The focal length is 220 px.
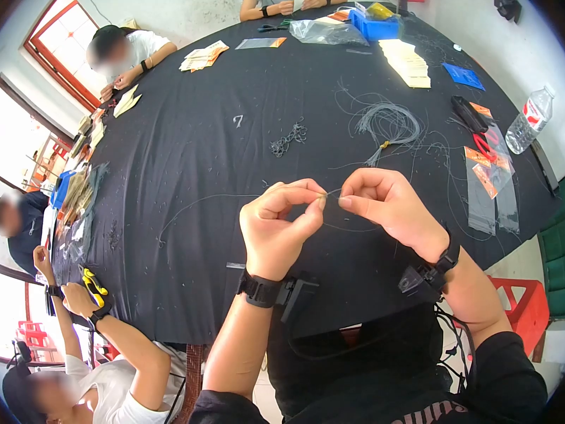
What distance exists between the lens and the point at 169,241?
376mm

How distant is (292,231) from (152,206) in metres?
0.361

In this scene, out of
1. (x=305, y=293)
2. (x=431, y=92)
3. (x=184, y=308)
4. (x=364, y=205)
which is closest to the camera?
(x=364, y=205)

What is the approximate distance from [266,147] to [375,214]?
25.8cm

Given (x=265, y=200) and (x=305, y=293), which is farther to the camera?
(x=305, y=293)

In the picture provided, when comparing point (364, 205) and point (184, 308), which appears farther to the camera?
point (184, 308)

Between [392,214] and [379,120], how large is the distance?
0.247 meters

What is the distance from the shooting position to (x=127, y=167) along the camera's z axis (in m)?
0.494

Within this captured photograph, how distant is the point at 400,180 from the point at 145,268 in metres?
0.469

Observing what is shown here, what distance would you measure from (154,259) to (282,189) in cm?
31.7

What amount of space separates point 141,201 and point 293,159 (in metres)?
0.361

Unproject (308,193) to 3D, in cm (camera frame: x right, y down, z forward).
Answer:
(2.7, -1.9, 22.4)

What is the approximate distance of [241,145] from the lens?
417mm

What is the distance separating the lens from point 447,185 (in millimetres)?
299

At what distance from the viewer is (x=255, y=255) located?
0.233 metres

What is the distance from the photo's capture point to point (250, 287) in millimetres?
233

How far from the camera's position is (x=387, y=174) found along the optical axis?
0.228 m

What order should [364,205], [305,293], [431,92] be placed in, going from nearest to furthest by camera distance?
[364,205] < [305,293] < [431,92]

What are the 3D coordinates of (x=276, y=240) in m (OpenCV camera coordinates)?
(-0.006, 0.029, 0.219)

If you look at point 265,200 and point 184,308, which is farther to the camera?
point 184,308

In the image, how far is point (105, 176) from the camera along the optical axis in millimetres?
518

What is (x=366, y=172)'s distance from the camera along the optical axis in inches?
9.27

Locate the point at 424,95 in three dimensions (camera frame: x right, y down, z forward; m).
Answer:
(0.337, -0.273, 0.370)
